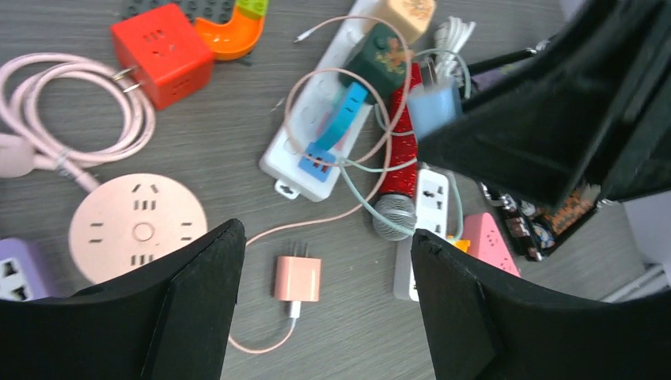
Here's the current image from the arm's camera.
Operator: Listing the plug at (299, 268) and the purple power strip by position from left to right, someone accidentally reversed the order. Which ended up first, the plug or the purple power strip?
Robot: the plug
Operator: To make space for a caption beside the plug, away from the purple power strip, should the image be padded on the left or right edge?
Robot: right
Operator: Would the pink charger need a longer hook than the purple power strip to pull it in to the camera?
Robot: yes
